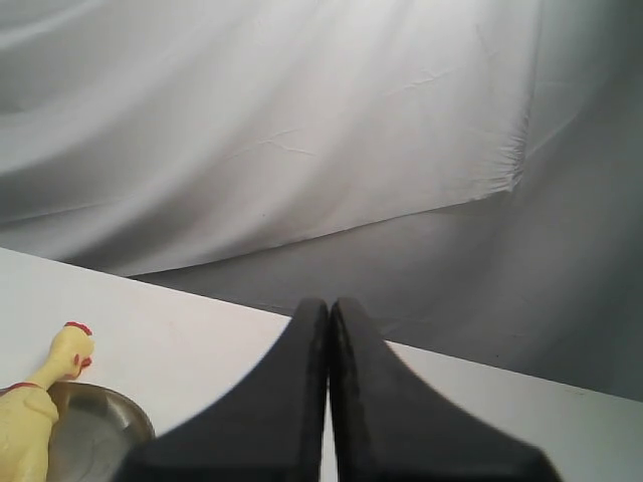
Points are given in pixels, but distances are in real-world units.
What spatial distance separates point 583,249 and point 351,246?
44.4cm

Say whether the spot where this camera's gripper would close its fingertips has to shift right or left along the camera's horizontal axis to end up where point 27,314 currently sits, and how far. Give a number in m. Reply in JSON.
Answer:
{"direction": "left", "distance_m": 0.442}

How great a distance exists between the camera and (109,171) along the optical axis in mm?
1177

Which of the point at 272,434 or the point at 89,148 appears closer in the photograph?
the point at 272,434

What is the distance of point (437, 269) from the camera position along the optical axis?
1024mm

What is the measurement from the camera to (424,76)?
0.913 meters

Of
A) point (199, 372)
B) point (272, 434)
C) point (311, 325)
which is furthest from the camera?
point (199, 372)

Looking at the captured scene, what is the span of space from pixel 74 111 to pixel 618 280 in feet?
3.950

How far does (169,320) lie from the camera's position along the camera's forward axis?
77.0 centimetres

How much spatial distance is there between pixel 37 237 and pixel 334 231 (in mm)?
810

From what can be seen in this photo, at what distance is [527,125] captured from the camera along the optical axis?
2.927 ft

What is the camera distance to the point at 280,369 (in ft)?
0.271

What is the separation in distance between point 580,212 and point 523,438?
1.593 ft

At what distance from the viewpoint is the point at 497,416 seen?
2.055 ft

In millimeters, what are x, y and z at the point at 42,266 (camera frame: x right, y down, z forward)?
(-506, 84, 911)

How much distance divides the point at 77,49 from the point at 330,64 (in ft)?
1.921

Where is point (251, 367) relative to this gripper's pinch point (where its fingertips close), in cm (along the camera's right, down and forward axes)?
(-9.5, 16.6, 55.6)

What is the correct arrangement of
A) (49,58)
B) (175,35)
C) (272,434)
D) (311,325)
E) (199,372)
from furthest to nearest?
(49,58) → (175,35) → (199,372) → (311,325) → (272,434)

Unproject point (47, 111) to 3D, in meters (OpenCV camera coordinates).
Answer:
(-0.649, -0.259, 1.190)

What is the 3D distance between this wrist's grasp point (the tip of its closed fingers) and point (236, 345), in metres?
0.631

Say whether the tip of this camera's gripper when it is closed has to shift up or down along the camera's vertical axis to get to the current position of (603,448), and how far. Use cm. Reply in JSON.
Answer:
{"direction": "down", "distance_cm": 23.5}

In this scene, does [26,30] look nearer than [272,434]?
No

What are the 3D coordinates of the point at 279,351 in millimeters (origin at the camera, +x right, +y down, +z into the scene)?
(-7, 23, 89)

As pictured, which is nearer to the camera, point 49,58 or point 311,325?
point 311,325

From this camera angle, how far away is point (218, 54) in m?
1.006

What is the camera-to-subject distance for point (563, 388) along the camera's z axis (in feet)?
2.282

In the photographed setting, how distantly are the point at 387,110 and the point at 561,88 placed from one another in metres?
0.300
